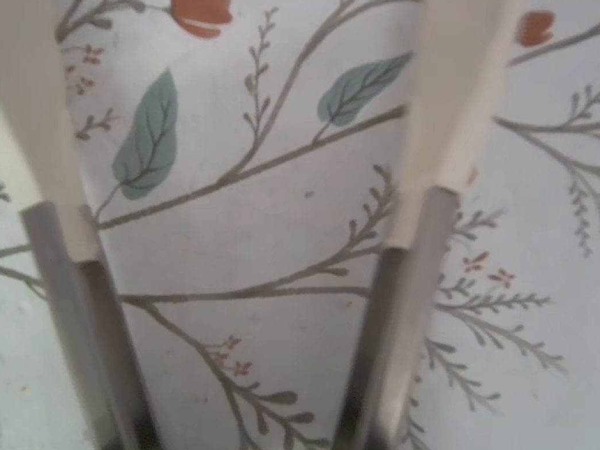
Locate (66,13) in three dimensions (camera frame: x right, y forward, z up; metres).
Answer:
(-0.061, 0.095, 0.051)

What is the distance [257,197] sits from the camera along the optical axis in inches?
3.92

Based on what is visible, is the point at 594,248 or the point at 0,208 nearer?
the point at 0,208

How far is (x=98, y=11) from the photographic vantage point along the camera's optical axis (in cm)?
9.6

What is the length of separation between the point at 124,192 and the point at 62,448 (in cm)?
6.3

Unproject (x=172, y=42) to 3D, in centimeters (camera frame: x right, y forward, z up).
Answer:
(-3.3, 9.9, 4.4)

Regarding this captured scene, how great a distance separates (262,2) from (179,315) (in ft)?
0.26

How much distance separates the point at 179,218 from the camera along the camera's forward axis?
96 millimetres

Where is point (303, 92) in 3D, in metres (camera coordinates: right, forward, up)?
(0.000, 0.103, 0.032)

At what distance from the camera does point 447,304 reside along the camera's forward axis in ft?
0.34

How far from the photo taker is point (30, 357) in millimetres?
88

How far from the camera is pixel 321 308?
0.328 feet

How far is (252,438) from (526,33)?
12.2 centimetres

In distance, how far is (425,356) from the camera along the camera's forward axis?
0.10 metres

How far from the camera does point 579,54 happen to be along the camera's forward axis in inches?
4.50

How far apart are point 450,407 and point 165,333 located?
0.247 feet

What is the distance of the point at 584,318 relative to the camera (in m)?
0.11

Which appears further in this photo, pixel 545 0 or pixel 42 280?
pixel 545 0

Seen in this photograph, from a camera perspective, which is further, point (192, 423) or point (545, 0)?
point (545, 0)

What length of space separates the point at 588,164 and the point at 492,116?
2.8 cm

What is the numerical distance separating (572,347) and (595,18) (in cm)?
8.1
